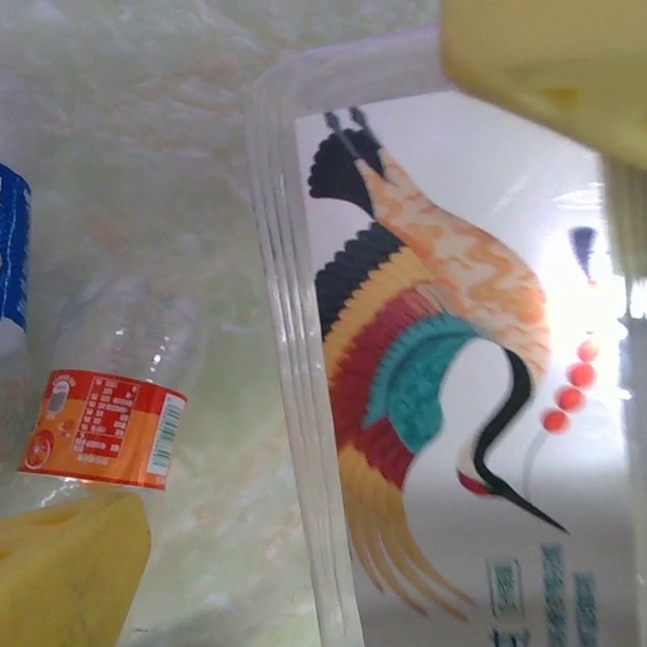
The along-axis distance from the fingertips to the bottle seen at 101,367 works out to 10.7 centimeters.
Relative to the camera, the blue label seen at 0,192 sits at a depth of 23.2 centimeters.
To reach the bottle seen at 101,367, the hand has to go left.
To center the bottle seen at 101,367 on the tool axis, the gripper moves 12.6 centimeters to the left and 4.8 centimeters down.
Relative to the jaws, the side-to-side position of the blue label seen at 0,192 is 18.3 centimeters to the left.
